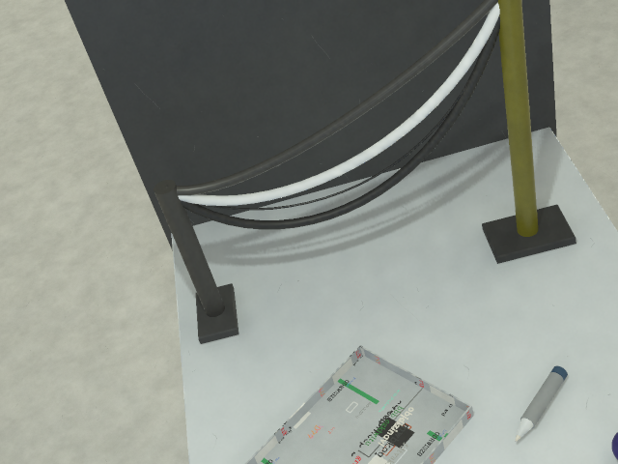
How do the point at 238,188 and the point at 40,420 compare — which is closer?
the point at 238,188

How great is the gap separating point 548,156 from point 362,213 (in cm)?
30.5

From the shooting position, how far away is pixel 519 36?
110.9cm

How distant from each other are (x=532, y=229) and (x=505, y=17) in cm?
34.1

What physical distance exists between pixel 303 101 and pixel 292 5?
6.28 inches

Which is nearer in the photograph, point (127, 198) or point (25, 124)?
point (127, 198)

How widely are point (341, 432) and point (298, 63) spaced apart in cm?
53.9

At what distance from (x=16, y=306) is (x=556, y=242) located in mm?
1977

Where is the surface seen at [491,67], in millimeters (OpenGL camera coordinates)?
(279, 251, -1423)

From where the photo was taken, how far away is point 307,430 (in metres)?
1.171

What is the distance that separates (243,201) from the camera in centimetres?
122.1

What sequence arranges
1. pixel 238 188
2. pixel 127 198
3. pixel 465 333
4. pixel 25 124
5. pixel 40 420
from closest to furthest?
1. pixel 465 333
2. pixel 238 188
3. pixel 40 420
4. pixel 127 198
5. pixel 25 124

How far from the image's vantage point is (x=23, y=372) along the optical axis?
103.14 inches

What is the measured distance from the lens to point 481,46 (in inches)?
44.08

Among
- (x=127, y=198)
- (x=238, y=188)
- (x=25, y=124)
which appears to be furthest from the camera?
(x=25, y=124)

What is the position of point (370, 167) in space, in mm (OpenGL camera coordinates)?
(99, 104, -1508)

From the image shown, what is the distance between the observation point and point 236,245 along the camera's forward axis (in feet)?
4.812

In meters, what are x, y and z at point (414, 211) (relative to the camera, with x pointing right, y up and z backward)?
(0.162, 0.032, -1.435)

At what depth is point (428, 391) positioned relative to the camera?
117.5cm

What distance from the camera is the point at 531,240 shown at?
131.4 centimetres

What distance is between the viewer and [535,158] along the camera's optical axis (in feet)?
4.807

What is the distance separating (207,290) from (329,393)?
23.2 centimetres
